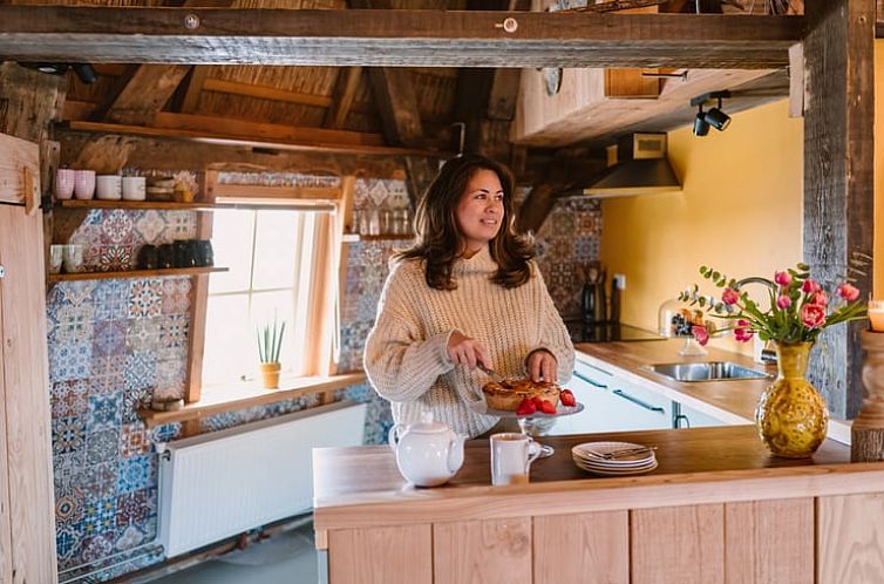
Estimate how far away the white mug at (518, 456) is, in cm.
171.6
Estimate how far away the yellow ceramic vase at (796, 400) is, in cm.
193.6
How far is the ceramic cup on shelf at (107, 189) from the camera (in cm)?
351.2
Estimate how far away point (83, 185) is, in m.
3.42
